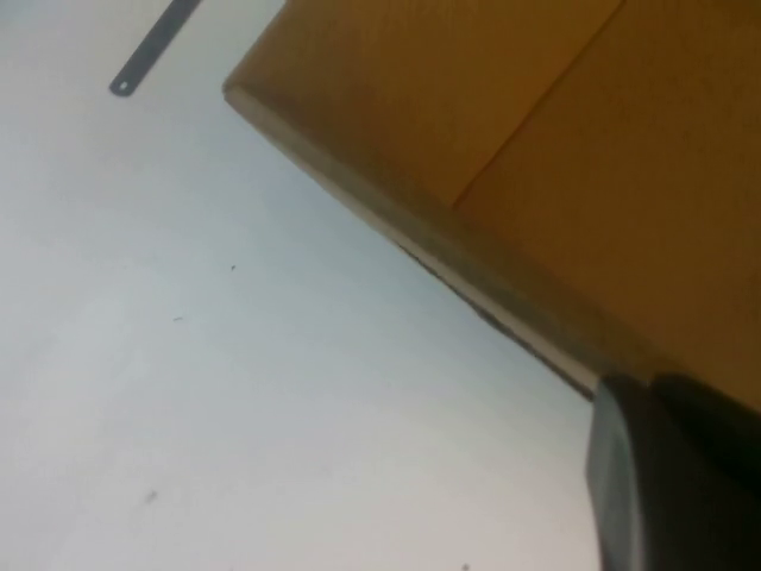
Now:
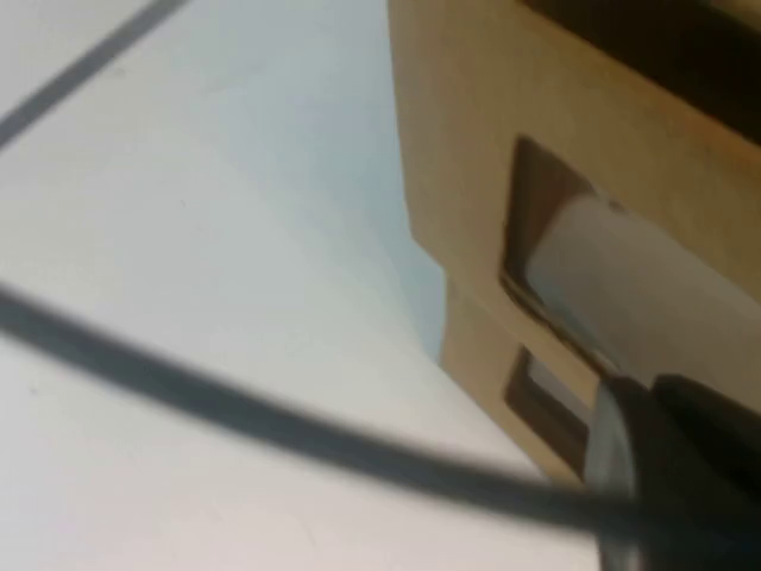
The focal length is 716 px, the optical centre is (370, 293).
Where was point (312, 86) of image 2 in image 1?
out of view
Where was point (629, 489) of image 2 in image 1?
on the gripper
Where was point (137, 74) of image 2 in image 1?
out of view
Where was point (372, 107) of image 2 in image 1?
out of view
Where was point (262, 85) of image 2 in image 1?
out of view
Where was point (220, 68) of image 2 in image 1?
out of view
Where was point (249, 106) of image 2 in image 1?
out of view
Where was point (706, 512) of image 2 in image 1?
on the gripper
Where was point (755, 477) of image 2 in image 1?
on the gripper
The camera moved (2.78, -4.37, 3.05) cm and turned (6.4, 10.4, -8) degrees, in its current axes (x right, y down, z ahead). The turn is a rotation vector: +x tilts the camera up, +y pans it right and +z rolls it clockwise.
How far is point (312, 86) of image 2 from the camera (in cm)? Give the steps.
Same point in image 1: out of view, so can't triangulate
Estimated depth ≈ 56.9 cm
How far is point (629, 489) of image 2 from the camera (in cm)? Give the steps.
Same point in image 1: it moves with the camera, so can't triangulate
Estimated depth ≈ 9.4 cm
